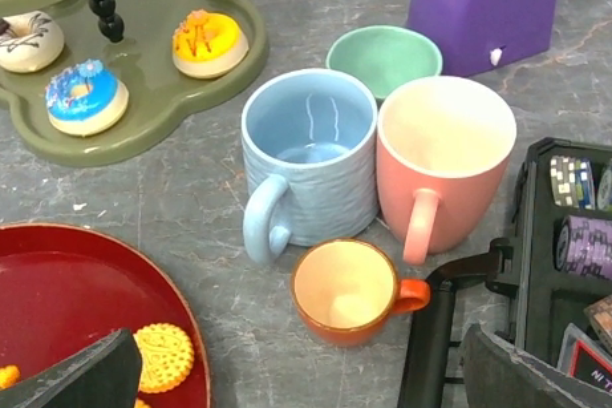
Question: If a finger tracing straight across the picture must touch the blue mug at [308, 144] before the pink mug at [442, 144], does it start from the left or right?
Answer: Left

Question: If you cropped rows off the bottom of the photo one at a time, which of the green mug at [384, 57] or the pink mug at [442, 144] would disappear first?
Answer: The pink mug

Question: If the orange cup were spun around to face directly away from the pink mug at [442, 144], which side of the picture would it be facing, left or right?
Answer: Left

